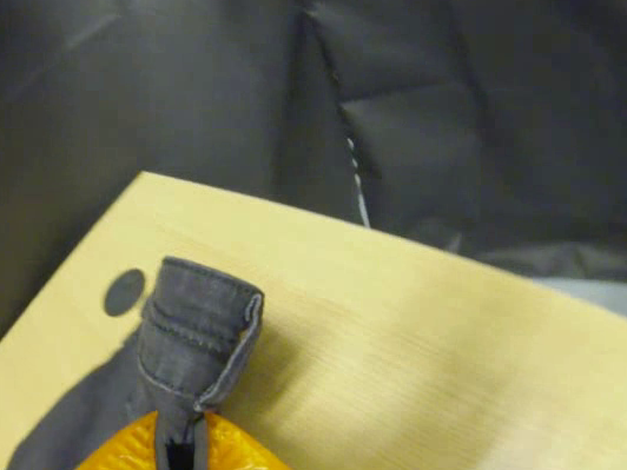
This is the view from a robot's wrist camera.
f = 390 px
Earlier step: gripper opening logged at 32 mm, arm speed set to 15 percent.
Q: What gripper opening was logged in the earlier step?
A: The gripper opening was logged at 32 mm.
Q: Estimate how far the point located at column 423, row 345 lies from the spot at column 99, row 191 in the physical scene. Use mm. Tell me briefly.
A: I get 432 mm.
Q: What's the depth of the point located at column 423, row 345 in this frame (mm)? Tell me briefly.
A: That's 196 mm.
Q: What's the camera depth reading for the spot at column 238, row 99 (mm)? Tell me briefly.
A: About 525 mm.
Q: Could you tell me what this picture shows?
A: A gripper with orange fingers is at a piece of dark grey stitched fabric on a pale wood tabletop, with creased black sheeting behind it.
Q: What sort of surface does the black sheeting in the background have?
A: Creased and wrinkled
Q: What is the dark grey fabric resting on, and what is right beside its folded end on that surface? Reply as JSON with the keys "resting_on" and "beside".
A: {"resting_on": "pale wood tabletop", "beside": "dark round spot"}
